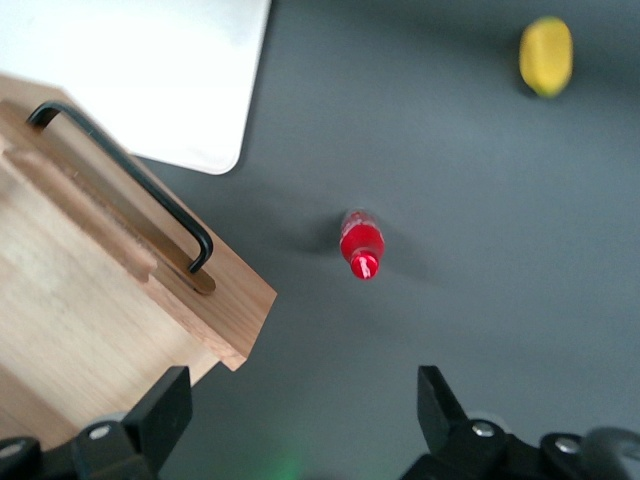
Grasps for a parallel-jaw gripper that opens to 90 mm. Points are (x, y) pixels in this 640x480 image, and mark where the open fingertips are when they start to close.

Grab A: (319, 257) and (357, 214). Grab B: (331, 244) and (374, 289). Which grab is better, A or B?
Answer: B

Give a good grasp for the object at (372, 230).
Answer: [[332, 243], [397, 261]]

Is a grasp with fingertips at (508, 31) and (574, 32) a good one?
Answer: Yes

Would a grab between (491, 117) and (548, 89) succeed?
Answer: No

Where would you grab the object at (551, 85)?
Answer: [[518, 32], [548, 97]]

